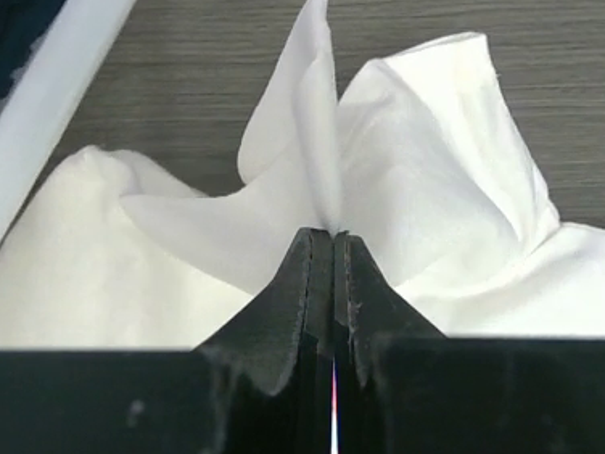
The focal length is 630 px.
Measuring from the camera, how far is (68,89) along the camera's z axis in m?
0.180

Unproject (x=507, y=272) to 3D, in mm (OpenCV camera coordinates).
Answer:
(86, 19, 262)

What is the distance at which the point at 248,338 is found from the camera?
0.289 feet

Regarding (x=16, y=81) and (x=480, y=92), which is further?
(x=16, y=81)

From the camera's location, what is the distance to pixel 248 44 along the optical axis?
290mm

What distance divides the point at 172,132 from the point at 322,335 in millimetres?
209

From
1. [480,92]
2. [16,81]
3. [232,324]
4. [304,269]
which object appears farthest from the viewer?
[16,81]

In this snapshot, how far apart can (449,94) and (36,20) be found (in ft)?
0.584

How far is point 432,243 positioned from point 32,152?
5.56 inches

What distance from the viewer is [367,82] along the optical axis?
0.808 feet

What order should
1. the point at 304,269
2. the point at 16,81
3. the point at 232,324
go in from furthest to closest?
the point at 16,81 → the point at 304,269 → the point at 232,324

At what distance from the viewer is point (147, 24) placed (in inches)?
11.45

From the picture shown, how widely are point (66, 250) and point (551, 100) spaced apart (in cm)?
22.4

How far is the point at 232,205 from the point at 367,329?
0.421ft

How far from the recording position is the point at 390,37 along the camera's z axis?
290mm

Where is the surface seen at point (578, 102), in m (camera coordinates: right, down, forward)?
(0.131, -0.059, 0.287)

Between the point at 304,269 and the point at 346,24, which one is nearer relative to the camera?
the point at 304,269

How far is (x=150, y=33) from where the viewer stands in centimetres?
29.0

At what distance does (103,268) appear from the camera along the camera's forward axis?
261 mm

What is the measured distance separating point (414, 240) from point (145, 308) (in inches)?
4.28

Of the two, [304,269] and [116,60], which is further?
[116,60]

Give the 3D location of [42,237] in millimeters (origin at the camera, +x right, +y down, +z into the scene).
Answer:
(-105, 4, 264)

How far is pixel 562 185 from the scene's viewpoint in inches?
11.13
